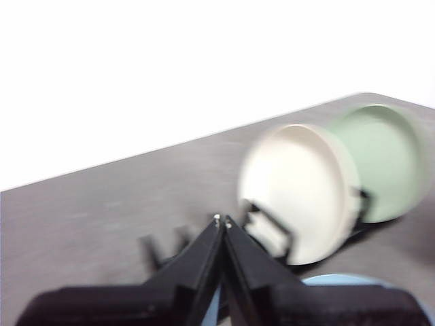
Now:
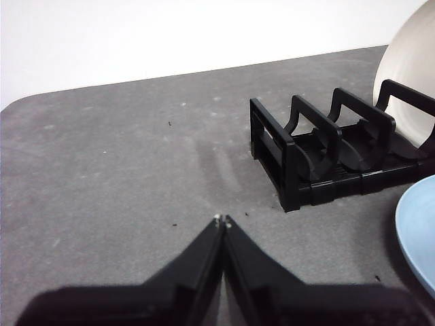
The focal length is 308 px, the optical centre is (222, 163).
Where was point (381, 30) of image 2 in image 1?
[251, 110]
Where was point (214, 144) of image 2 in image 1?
[114, 270]
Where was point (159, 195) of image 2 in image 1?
out of view
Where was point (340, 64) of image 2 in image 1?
[221, 148]
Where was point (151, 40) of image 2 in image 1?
[37, 145]
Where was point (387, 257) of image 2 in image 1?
out of view
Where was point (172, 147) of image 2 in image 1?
[72, 281]
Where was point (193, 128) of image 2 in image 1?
[92, 251]
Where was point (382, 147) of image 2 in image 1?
hidden
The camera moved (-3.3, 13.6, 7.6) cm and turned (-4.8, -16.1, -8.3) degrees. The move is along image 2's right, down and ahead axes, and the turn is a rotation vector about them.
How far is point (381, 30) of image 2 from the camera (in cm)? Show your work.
Same point in image 1: (251, 110)
Lens distortion: small
Without the rotation = (251, 110) rotated by (4.8, 16.1, 8.3) degrees = (355, 90)
Disparity in y = 90 - 30 = 60 px
Pixels from centre = 90 - 163 = -73 px
Depth = (focal length * move down - pixels from centre * move ahead) / disparity = (308 * 13.6 - (-73) * 7.6) / 60 = (4188.8 - (-554.8)) / 60 = 4743.6 / 60 = 79.1 cm
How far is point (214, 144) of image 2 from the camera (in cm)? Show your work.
Same point in image 1: (114, 270)
Lens distortion: small
Without the rotation = (114, 270) rotated by (4.8, 16.1, 8.3) degrees = (195, 227)
Disparity in y = 227 - 144 = 83 px
Pixels from centre = 227 - 163 = 64 px
Depth = (focal length * move down - pixels from centre * move ahead) / disparity = (308 * 13.6 - 64 * 7.6) / 83 = (4188.8 - 486.4) / 83 = 3702.4 / 83 = 44.6 cm
